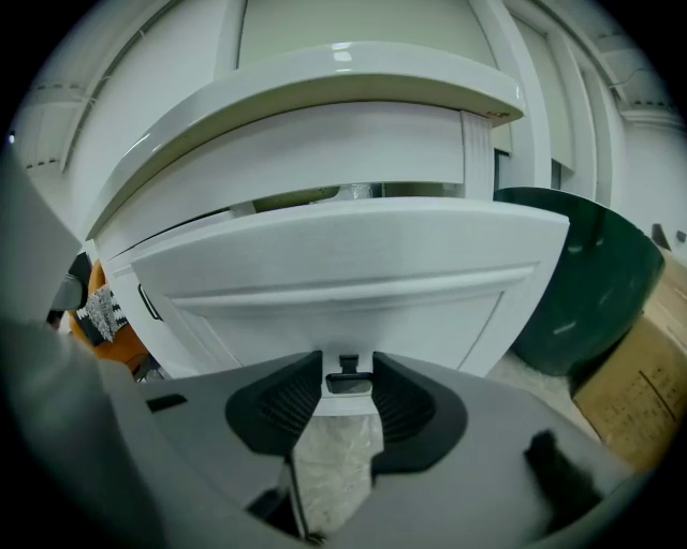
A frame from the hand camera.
Next, the distance between the small dark handle located at (347, 375) and the spot at (214, 257). [inches] Return JSON.

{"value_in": 4.3}

Can you tell how far the small dark handle located at (347, 375) is from the camera? [inches] Return JSON.

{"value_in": 4.0}

Could you figure out which of the spot at (344, 210) and the spot at (365, 309) is farther away? Return JSON.

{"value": "spot at (365, 309)"}

What's the distance to the spot at (368, 241) from the camera position? [inches] Return JSON.

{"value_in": 2.6}

What depth does the camera see the spot at (214, 257) at? [inches] Return JSON.

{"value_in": 2.8}

Report the depth value at the spot at (402, 278). [inches] Return JSON.

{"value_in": 2.9}

What's the range from the camera to the spot at (209, 338)? [inches] Return JSON.

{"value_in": 3.9}

